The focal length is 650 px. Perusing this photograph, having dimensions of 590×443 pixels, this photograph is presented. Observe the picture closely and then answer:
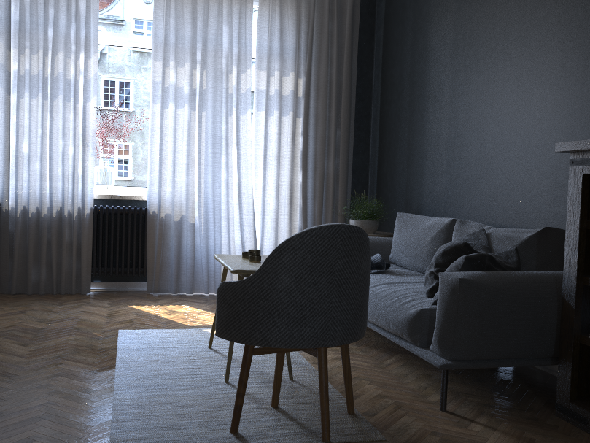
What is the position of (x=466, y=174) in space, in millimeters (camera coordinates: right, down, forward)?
(1171, -319, 4397)

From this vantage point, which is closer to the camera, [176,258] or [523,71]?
[523,71]

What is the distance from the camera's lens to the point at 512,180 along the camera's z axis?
3.86 m

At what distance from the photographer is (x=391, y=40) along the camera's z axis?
18.9 feet

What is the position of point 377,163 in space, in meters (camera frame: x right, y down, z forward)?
(0.77, -0.54, 6.00)

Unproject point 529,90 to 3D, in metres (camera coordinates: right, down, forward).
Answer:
(1.36, -0.76, 3.72)

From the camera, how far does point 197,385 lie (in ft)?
9.88

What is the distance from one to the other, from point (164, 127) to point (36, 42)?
1.19 meters

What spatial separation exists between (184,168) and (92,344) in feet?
7.25

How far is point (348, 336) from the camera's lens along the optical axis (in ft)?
7.95

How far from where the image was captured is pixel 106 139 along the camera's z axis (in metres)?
5.56

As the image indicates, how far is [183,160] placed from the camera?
559cm

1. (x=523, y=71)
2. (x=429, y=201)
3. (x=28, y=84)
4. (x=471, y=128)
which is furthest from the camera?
(x=28, y=84)

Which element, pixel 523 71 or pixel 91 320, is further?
pixel 91 320

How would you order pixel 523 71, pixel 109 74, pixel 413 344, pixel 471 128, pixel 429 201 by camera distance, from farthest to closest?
pixel 109 74, pixel 429 201, pixel 471 128, pixel 523 71, pixel 413 344

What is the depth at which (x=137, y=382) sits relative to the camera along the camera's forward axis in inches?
119

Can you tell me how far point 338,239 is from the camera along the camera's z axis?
2.30 m

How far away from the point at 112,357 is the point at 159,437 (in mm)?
1188

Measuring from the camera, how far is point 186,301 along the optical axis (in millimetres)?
5243

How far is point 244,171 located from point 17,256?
198 centimetres

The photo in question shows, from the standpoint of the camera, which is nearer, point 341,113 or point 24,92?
point 24,92

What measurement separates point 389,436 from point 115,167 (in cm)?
411

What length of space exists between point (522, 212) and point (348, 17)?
9.41 ft
